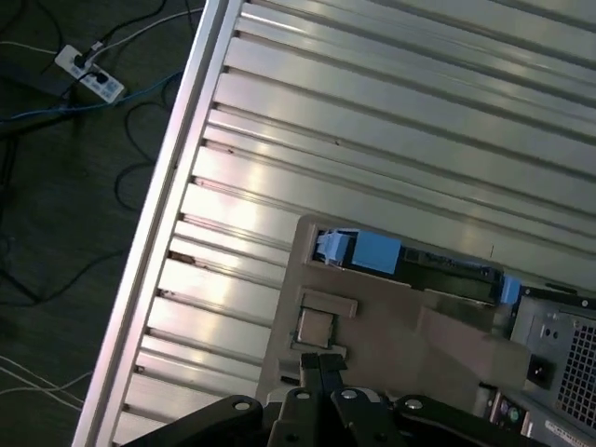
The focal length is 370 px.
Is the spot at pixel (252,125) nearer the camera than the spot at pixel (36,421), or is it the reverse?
the spot at pixel (252,125)
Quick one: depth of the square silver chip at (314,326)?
14.1 inches
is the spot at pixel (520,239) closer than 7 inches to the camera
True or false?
false
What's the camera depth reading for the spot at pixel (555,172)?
15.2 inches
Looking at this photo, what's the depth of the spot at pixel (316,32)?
15.2 inches
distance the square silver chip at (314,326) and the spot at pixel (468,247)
7.1 inches
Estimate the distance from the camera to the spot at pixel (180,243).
14.7 inches
